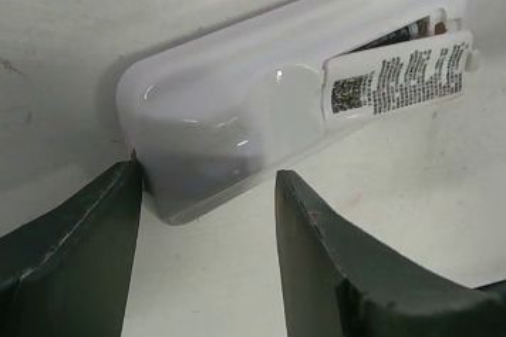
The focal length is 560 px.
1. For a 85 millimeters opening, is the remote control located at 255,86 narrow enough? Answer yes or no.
yes
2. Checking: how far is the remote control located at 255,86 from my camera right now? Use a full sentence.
The distance from the camera to the remote control located at 255,86 is 146 millimeters.
